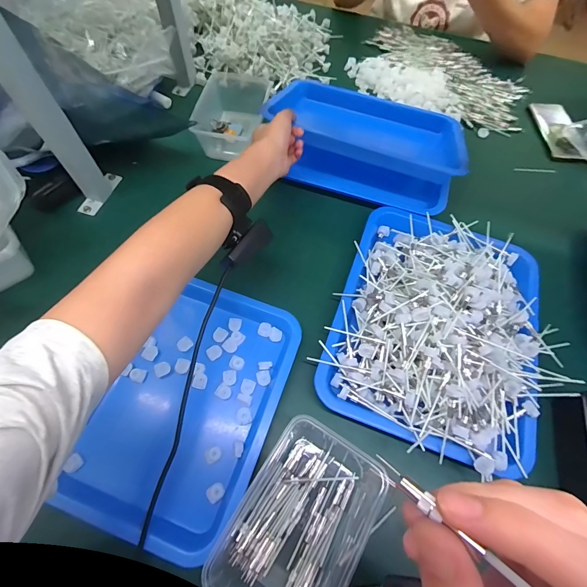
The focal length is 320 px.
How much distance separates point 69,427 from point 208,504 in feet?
0.692

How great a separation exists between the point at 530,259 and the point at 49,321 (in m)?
0.587

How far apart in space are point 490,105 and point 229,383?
2.579 ft

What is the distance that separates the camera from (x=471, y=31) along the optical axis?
832mm

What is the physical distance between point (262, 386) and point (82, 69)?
20.61 inches

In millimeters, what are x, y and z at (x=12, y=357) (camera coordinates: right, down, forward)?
(-169, 39, 191)

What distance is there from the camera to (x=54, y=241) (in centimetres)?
50.2

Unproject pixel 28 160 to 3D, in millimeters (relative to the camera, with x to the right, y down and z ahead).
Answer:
(-391, -196, 468)

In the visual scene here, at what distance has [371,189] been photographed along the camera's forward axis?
54.0 centimetres

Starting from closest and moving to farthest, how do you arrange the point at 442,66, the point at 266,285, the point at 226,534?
the point at 226,534 < the point at 266,285 < the point at 442,66

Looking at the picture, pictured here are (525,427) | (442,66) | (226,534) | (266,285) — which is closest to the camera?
(226,534)

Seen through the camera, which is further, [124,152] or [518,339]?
[124,152]

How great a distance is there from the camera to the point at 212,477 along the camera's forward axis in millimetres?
358

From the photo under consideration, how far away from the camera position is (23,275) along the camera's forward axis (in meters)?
0.453

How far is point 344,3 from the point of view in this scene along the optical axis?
0.830m

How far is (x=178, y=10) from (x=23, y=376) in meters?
0.682

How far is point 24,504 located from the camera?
7.24 inches

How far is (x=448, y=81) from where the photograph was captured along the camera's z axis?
0.680m

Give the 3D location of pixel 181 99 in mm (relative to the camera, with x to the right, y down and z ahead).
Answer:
(-235, -405, 665)

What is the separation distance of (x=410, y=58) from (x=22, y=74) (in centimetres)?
72.6

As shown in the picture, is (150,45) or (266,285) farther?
(150,45)

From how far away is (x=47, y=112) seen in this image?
41.4 centimetres

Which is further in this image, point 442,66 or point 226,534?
point 442,66
